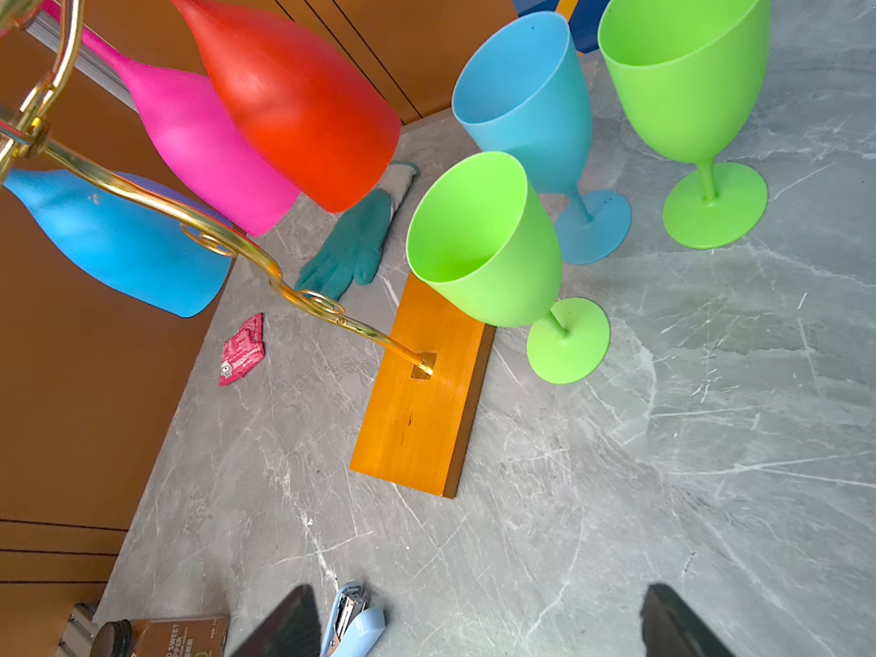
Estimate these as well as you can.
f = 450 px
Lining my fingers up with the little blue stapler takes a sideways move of 98 millimetres left.
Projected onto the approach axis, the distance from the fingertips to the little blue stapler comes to 170 millimetres.
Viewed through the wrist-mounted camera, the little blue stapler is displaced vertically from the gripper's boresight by 259 millimetres down.
